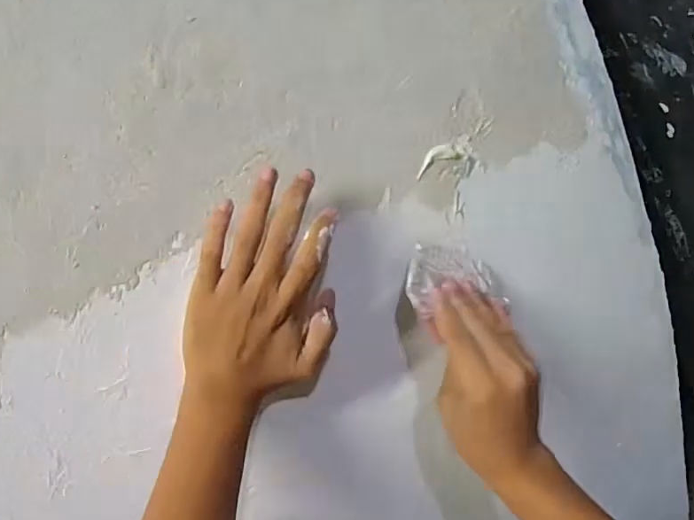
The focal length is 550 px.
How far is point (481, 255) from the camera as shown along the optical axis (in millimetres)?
464

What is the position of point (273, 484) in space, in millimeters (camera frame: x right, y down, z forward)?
(-64, 188, 429)

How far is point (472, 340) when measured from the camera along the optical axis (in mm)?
370

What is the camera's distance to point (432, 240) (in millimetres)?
441

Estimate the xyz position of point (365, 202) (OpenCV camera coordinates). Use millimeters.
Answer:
(14, -44, 418)

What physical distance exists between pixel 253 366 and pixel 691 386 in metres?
1.14

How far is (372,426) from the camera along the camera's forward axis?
0.45 metres

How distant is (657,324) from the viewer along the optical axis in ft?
1.93

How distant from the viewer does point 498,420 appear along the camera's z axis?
1.105ft

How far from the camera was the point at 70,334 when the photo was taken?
0.35 metres

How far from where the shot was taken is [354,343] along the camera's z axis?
43.5cm

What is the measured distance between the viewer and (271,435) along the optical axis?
42.4cm

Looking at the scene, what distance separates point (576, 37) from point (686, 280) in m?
0.55

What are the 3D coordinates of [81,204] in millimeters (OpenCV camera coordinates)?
(-180, -39, 337)
